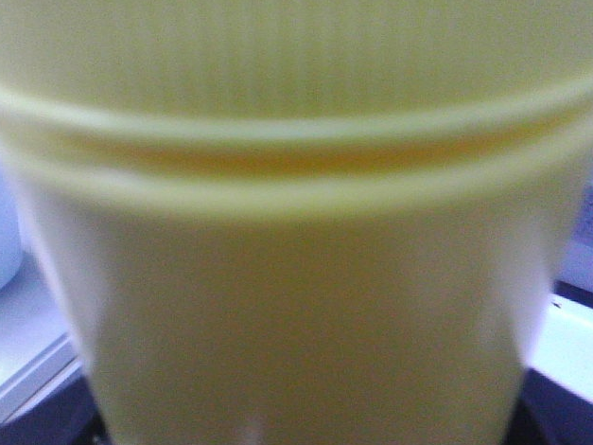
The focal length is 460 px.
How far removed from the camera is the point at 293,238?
8.5 cm

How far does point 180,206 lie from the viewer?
0.112 metres

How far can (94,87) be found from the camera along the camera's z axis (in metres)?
0.195

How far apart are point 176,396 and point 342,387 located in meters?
0.027

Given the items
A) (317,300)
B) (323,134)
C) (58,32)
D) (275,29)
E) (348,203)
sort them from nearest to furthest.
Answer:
(317,300) → (348,203) → (323,134) → (58,32) → (275,29)

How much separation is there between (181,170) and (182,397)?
0.073 metres

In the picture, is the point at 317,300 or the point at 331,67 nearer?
the point at 317,300

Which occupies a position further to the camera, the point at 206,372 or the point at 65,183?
the point at 65,183

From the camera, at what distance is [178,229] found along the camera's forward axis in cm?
9.4

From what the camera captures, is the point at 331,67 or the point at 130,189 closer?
the point at 130,189

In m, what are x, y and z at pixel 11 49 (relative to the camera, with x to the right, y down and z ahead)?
(-0.095, -0.058, 0.155)

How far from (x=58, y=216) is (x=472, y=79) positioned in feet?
0.703

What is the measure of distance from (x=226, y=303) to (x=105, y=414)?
1.08 inches

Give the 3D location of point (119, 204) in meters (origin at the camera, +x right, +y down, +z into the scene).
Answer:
(-0.048, -0.005, 0.127)

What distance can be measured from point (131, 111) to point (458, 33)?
0.161 meters

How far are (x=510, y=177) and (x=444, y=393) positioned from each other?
9.62 inches

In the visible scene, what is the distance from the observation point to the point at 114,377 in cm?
6.9

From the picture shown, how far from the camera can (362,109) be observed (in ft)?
0.710

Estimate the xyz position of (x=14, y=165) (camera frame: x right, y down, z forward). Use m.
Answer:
(-0.140, -0.028, 0.232)

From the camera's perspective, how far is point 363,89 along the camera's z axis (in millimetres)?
212

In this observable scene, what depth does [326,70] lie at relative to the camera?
194mm

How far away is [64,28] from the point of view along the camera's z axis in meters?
0.171

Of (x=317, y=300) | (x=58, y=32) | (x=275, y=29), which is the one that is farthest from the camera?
(x=275, y=29)
